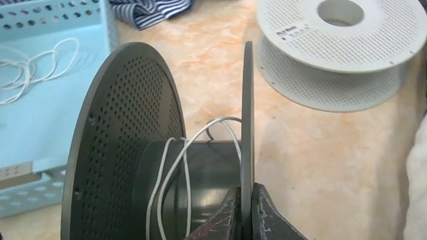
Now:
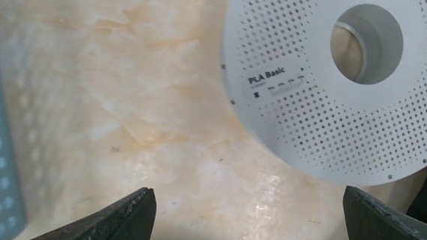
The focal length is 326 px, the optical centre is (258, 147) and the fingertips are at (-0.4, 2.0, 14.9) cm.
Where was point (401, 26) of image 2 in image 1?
[355, 2]
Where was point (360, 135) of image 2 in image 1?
[357, 46]
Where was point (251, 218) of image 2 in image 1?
[310, 152]
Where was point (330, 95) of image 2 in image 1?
[328, 32]
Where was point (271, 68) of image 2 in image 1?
[288, 27]
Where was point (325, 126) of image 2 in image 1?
[332, 45]
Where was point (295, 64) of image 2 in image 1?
[301, 24]
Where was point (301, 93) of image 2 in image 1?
[309, 34]
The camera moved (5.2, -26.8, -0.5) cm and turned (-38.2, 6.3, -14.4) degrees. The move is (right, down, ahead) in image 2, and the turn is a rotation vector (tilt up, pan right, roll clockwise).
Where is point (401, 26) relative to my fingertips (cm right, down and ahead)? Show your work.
In image 1: (355, 2)
Lens distortion: small
Corrected for the turn = (355, 2) rotated by (38.2, -6.3, 14.4) degrees = (478, -369)
Parallax in y = -369 - 26 = -395 px
Pixels from centre = -369 - 147 = -516 px
Depth = (focal length * move down - pixels from centre * move ahead) / parallax = (326 * (-26.8) - (-516) * (-0.5)) / (-395) = (-8736.8 - 258) / (-395) = -8994.8 / (-395) = 22.8 cm
Right of the camera = (x - centre x) * depth / focal length = (401 - 258) * 22.8 / 326 = 10.0 cm
Down from the camera = (y - centre y) * depth / focal length = (26 - 147) * 22.8 / 326 = -8.5 cm
Offset = (right, down, depth) - fingertips = (10.0, -8.5, 22.8) - (-0.4, 2.0, 14.9) = (10.4, -10.5, 7.9) cm
Would closing now pinch that exact spot? no
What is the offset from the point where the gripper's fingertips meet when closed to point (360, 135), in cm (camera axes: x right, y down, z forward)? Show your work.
In image 1: (357, 46)
Lens distortion: small
Corrected for the turn = (357, 46) rotated by (38.2, -6.3, 14.4) degrees = (435, -253)
Parallax in y = -253 - 135 = -388 px
Pixels from centre = -253 - 147 = -400 px
Depth = (focal length * move down - pixels from centre * move ahead) / parallax = (326 * (-26.8) - (-400) * (-0.5)) / (-388) = (-8736.8 - 200) / (-388) = -8936.8 / (-388) = 23.0 cm
Right of the camera = (x - centre x) * depth / focal length = (360 - 258) * 23.0 / 326 = 7.2 cm
Down from the camera = (y - centre y) * depth / focal length = (135 - 147) * 23.0 / 326 = -0.8 cm
Offset = (right, down, depth) - fingertips = (7.2, -0.8, 23.0) - (-0.4, 2.0, 14.9) = (7.6, -2.8, 8.1) cm
Would closing now pinch that exact spot? no
